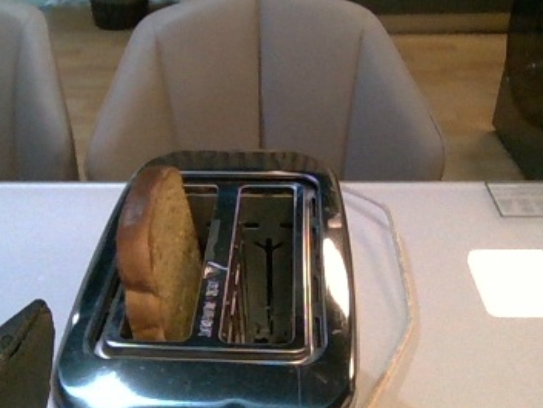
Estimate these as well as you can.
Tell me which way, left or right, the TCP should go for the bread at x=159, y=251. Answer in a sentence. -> With respect to the fingers, the bread at x=159, y=251 is located on the left.
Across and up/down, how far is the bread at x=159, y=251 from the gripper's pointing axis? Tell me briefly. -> The gripper should go 6.0 cm left and 12.5 cm down.
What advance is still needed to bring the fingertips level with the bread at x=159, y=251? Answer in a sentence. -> The approach-axis offset between the TCP and the bread at x=159, y=251 is 19.2 cm.
